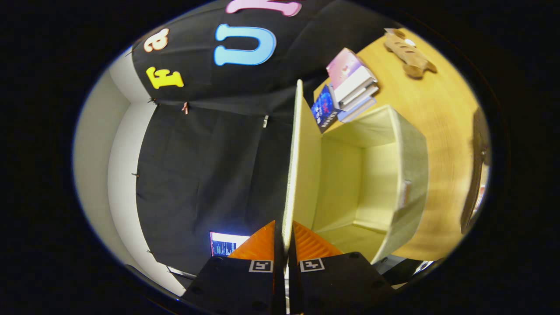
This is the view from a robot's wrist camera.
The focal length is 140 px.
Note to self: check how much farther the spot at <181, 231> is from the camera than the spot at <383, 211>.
46.2 centimeters

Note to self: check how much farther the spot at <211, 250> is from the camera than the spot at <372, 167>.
42.8 centimeters

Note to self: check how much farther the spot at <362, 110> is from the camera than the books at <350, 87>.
6.6 centimeters

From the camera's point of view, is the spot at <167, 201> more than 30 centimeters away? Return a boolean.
True

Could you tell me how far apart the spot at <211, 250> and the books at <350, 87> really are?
131.0 centimeters

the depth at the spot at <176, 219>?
74.4 centimeters

